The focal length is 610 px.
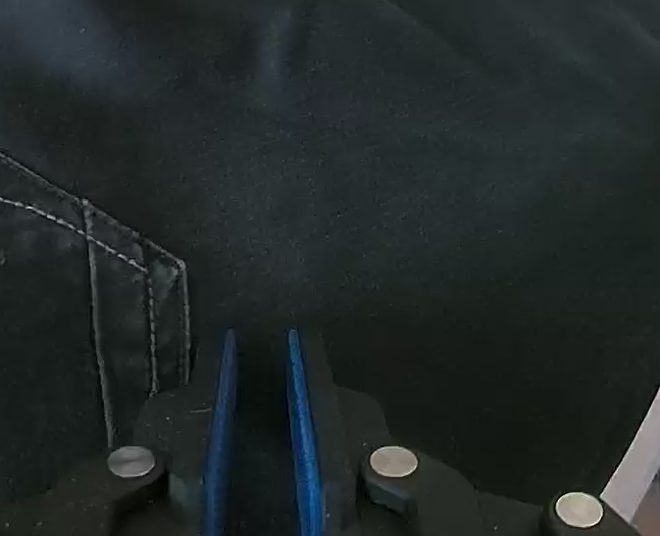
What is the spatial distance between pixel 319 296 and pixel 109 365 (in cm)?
5.0

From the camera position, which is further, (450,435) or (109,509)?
(450,435)

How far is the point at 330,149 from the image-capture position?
152 millimetres

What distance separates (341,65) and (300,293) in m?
0.065

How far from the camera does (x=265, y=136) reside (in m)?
0.146

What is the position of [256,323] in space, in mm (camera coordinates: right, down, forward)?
(-16, 13, 136)

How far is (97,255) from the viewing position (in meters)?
0.124

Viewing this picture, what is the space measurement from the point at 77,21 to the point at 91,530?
120 mm

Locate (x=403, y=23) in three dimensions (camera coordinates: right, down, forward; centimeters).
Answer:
(2.3, -7.3, 17.2)

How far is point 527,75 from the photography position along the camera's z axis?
184 millimetres

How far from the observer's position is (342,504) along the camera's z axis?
0.081 meters

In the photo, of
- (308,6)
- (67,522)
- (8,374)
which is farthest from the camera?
(308,6)

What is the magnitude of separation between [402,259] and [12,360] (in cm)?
9.4

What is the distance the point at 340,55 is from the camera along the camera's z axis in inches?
6.32

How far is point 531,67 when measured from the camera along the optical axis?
186 millimetres

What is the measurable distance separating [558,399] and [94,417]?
0.390 feet

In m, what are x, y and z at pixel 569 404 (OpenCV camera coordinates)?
(0.067, 0.039, 0.158)

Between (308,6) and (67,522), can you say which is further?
(308,6)

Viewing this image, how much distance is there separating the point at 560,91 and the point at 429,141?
60 millimetres

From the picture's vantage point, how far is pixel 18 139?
0.124 meters

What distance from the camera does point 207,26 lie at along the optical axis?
147mm

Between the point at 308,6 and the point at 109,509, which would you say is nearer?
the point at 109,509

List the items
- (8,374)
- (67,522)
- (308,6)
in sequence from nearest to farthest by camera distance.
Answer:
(67,522), (8,374), (308,6)
